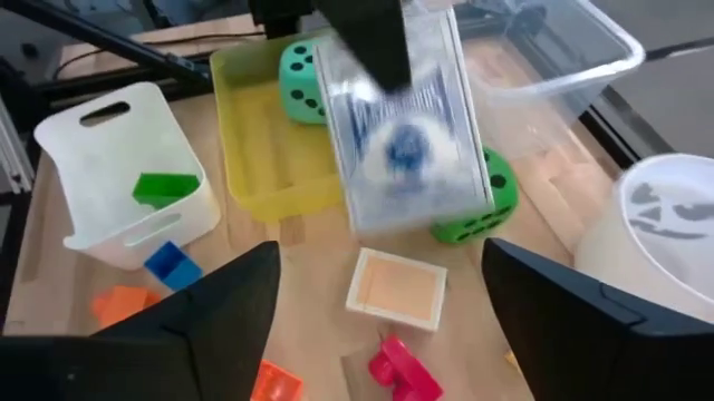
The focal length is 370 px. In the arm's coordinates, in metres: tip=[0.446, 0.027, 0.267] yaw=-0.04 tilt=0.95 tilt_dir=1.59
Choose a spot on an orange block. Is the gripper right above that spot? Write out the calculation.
Orange block: at (123, 301)
Where the gripper would land: (388, 378)
Offset right in the picture ≈ -0.251 m
Offset up in the picture ≈ 0.064 m
Picture right, in the arm's axes = (cos(yaw), sin(yaw)) = (cos(-0.04), sin(-0.04)) = (0.999, -0.040)
Picture up, in the arm's axes = (-sin(yaw), cos(yaw)) = (0.040, 0.999)
Move = offset right × picture right + offset up × picture up = -0.251 × (0.999, -0.040) + 0.064 × (0.040, 0.999) = (-0.248, 0.074) m
New position = tip + move = (0.446, 0.027) + (-0.248, 0.074) = (0.198, 0.101) m
Length of the move = √((-0.248)² + 0.074²) = 0.259 m
Lined up (within 0.02 m)? 0.259 ≥ 0.02, so no
